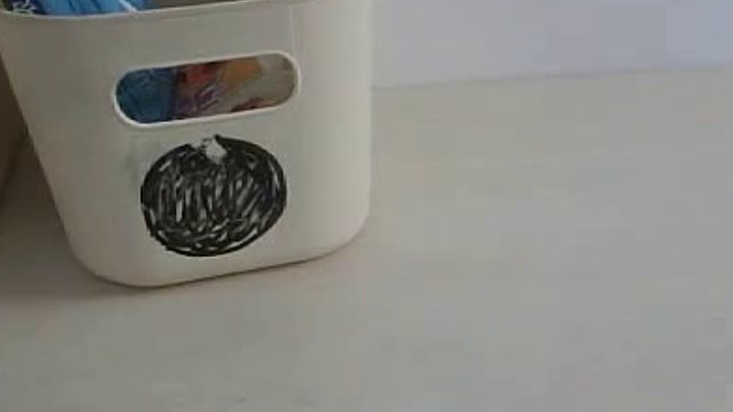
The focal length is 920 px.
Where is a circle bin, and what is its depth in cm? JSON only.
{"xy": [306, 147], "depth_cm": 43.8}
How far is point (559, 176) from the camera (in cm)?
55.3
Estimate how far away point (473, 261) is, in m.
0.484
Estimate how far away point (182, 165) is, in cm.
42.2
